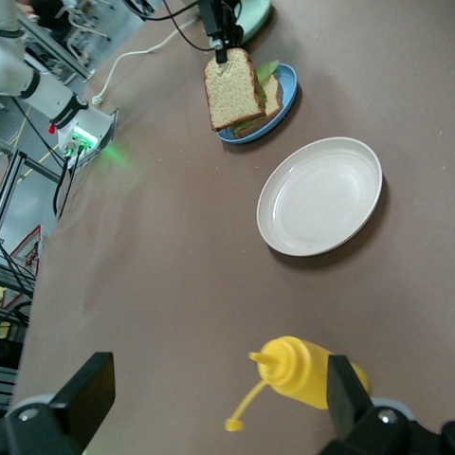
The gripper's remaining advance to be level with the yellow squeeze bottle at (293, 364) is 15 cm.
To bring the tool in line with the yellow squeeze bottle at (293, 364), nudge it right.
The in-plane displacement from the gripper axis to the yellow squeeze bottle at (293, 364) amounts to 5 cm to the right and 8 cm down.
